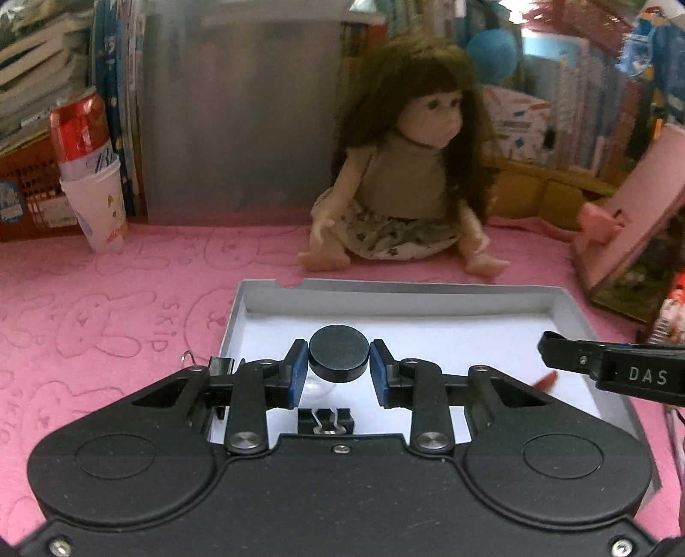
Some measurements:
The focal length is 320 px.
1. Not the pixel distance, the real one: how far is the pink cloth seen at column 107, row 308 from the black binder clip seen at column 326, row 419?
(A) 22 centimeters
(B) 43 centimeters
A
2. Compute the depth of the white shallow box seen at column 397, row 302 in camera coordinates.
(A) 26 centimeters
(B) 88 centimeters
(C) 163 centimeters
(D) 47 centimeters
A
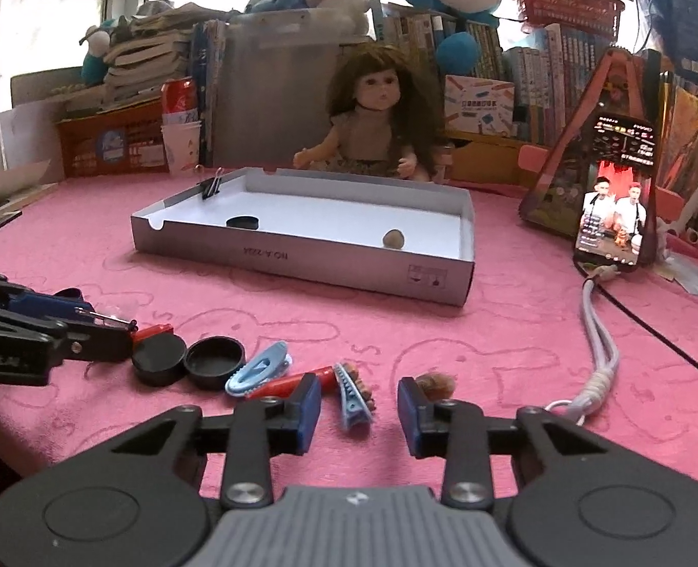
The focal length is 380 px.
3. Not the pixel distance, the real one: how far is the blue toothed hair clip seen at column 356, row 396 from the small brown nut seen at column 438, row 383?
(A) 4 centimeters
(B) 8 centimeters
A
4. Compute the depth of the point at column 200, row 337 in camera coordinates.
(A) 22 centimeters
(B) 14 centimeters
A
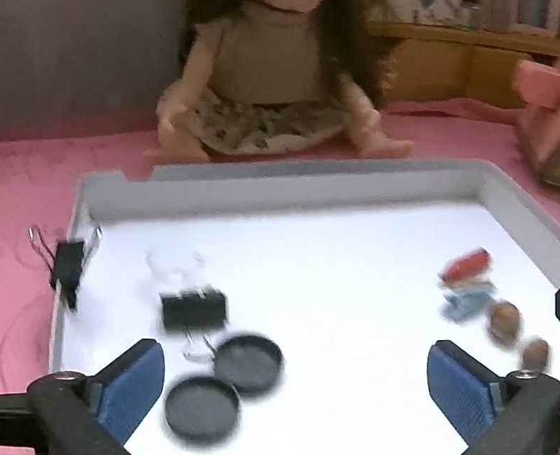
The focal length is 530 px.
5. Not the pixel distance, the real one: how far is the point at column 109, row 442 from the white shallow tray seen at column 287, row 184?
(A) 29 centimeters
(B) 11 centimeters
(C) 18 centimeters
A
6. Compute the depth of the black binder clip seen at column 194, row 309 in camera coordinates.
(A) 8 centimeters
(B) 26 centimeters
(C) 15 centimeters
(D) 4 centimeters
B
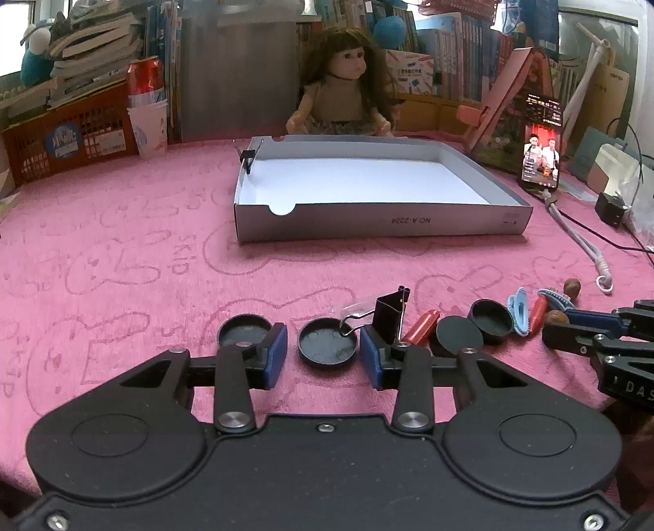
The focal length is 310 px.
7. Not the pixel distance, the real one: how far is the grey tray seen at column 380, row 221 from the binder clip seen at column 390, row 317?
(A) 12 centimeters
(B) 21 centimeters
(C) 8 centimeters
A
8. Compute the depth of the small clip seen at column 247, row 157 in camera coordinates.
(A) 23 centimeters
(B) 11 centimeters
(C) 15 centimeters
(D) 33 centimeters
D
